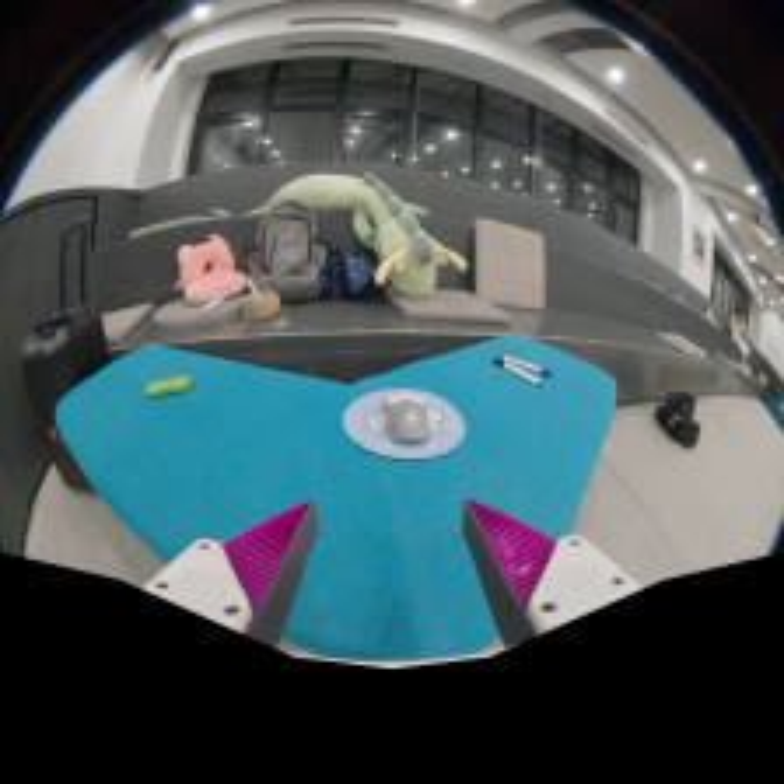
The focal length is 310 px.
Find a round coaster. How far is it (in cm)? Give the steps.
Pixel: (362, 421)
Opposite edges: (344, 425), (463, 425)
Size in the image = 463 - 344 = 119 px
Actual size ≈ 19.7 cm
Depth = focal length × actual size / size in the image = 310 × 19.7 / 119 = 51.3 cm
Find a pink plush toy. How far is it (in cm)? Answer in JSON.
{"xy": [208, 271], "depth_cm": 110.7}
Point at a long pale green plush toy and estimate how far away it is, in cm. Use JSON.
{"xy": [390, 225], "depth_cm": 112.6}
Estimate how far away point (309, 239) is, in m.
1.132
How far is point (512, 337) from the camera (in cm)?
101.4
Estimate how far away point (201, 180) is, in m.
1.278
